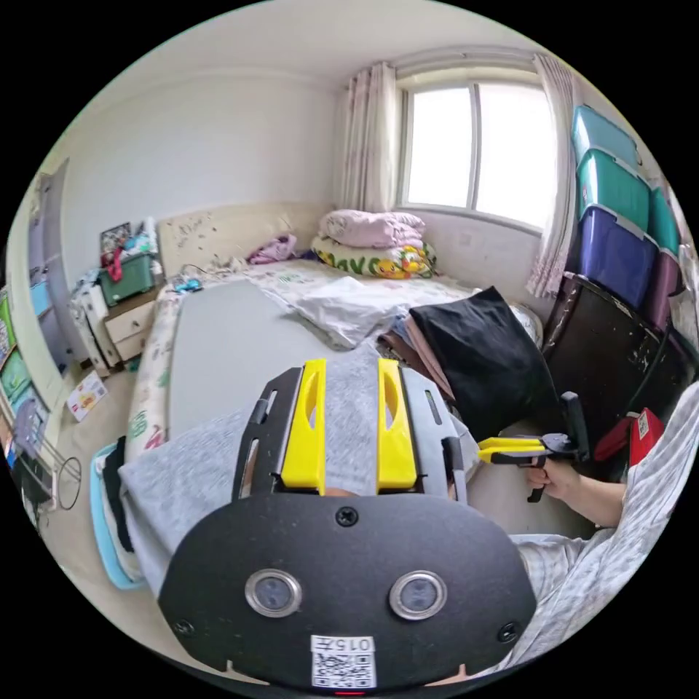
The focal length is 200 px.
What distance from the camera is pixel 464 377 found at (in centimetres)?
46.2

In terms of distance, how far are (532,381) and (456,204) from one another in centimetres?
199.2

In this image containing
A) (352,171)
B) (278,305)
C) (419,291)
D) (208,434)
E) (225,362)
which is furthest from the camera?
(352,171)

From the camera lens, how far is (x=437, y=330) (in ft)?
1.731

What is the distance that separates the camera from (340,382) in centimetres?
48.4

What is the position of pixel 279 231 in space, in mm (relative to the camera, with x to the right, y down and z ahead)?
(-862, -1480, 2083)

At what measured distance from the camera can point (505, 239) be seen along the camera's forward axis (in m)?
1.209

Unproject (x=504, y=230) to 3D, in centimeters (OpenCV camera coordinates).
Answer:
(122.6, -100.5, 118.0)

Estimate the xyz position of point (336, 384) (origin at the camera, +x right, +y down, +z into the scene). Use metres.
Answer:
(-0.037, 0.069, 0.481)

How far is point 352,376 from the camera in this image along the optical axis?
1.635 feet

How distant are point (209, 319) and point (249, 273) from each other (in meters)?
0.978

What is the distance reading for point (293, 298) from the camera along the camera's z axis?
40.84 inches

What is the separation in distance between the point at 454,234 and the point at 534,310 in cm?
95.4

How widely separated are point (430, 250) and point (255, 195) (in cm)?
199.8

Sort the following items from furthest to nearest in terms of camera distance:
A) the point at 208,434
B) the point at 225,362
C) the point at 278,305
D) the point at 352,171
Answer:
the point at 352,171, the point at 278,305, the point at 225,362, the point at 208,434

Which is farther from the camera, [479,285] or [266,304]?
[479,285]

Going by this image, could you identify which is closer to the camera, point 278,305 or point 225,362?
point 225,362

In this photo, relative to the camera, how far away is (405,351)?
2.022ft

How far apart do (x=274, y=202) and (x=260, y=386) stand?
96.68 inches

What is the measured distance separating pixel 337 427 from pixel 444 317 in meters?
0.422

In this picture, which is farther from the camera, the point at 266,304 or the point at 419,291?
the point at 419,291

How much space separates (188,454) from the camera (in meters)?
0.291

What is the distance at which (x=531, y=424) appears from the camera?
1.364 ft
